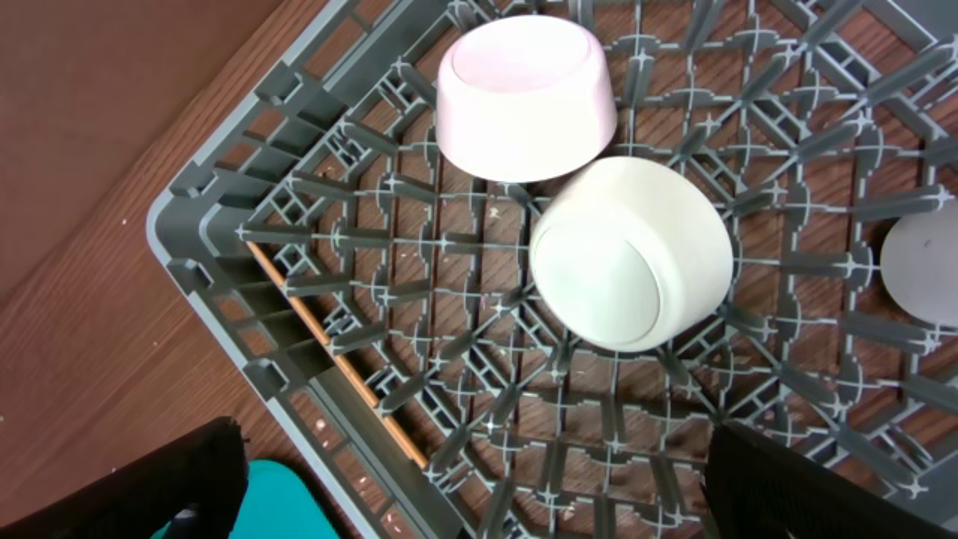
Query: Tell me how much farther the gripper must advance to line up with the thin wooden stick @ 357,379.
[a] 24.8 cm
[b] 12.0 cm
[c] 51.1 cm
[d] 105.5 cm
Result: [a] 24.8 cm
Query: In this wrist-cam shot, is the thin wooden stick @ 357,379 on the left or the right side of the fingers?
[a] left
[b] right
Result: [a] left
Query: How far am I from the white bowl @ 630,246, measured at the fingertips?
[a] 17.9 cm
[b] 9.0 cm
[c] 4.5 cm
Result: [a] 17.9 cm
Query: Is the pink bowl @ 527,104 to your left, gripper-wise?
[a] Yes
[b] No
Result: [b] No
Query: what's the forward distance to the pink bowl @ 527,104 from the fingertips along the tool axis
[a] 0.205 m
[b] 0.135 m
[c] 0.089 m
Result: [a] 0.205 m
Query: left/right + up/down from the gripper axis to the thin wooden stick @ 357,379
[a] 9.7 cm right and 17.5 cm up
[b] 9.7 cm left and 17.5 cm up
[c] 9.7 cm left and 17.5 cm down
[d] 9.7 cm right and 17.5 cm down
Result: [c] 9.7 cm left and 17.5 cm down
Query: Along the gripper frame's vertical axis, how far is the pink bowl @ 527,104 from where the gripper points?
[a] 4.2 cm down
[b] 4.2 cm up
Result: [b] 4.2 cm up
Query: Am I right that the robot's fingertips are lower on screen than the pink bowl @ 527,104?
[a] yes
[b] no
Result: [a] yes
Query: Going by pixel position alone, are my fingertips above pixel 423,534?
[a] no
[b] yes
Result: [b] yes
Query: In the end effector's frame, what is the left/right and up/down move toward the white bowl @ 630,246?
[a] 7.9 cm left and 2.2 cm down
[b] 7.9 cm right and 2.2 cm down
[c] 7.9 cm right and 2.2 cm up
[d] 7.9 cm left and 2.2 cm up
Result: [b] 7.9 cm right and 2.2 cm down
